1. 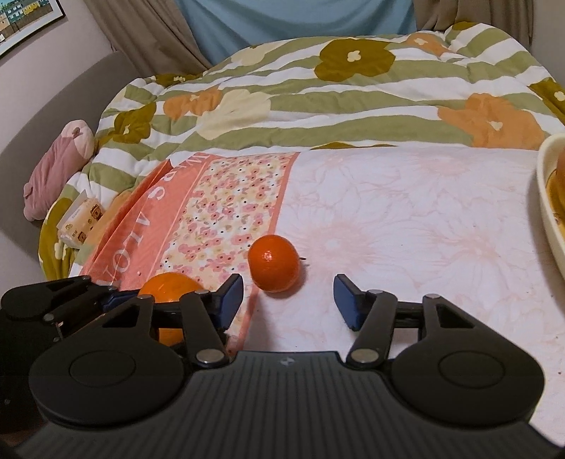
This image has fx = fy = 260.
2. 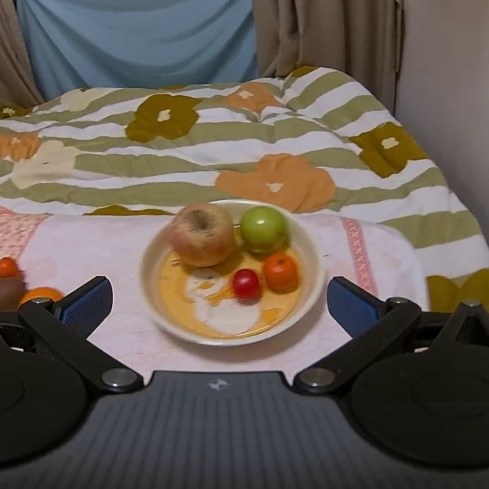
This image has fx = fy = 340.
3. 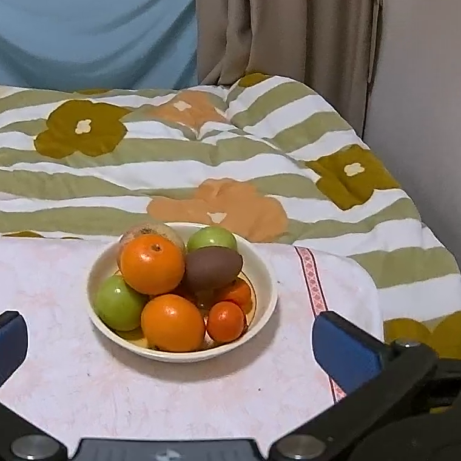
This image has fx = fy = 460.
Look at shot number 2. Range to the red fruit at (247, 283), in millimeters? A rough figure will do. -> 330 mm
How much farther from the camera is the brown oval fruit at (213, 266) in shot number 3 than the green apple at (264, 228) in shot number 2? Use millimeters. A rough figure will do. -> 72 mm
